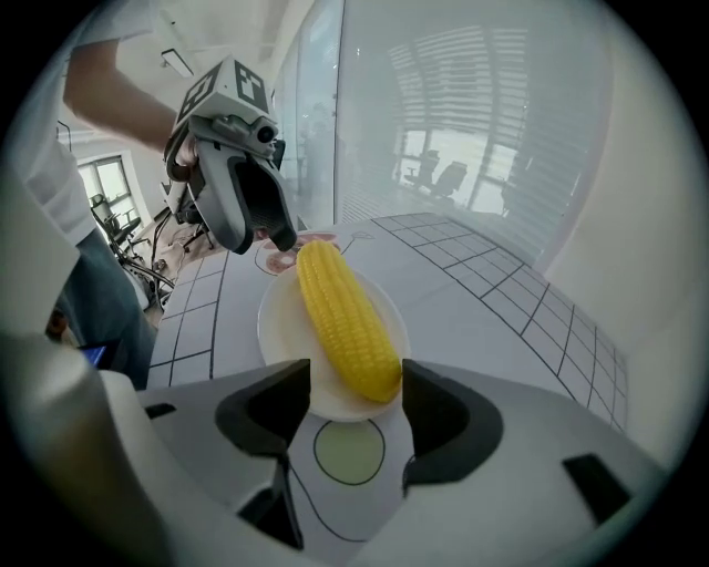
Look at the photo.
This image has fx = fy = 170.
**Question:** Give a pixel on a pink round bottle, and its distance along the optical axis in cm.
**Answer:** Not found.

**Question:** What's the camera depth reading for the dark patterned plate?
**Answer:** Can't see any dark patterned plate.

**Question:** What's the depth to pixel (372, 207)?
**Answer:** ~74.6 cm.

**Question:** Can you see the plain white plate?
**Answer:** Yep.

